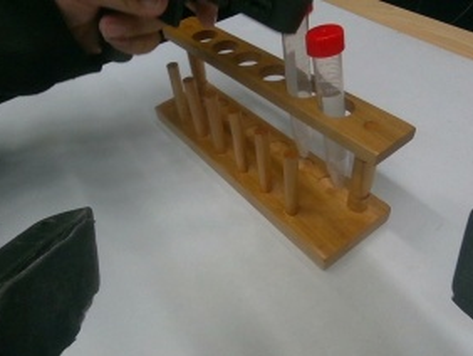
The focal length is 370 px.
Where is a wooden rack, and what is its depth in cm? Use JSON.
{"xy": [326, 215], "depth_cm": 26.2}
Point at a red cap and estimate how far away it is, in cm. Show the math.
Position in the image: (326, 36)
Edge pixels: (308, 43), (343, 38)
Size in pixels = sqrt((343 - 308)^2 + (43 - 38)^2) = 35 px
True size: about 1.8 cm
Distance = focal length * true size / size in pixels = 370 * 1.8 / 35 = 19.0 cm
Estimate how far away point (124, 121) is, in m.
0.393
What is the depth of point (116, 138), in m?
0.373
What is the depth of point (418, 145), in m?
0.321
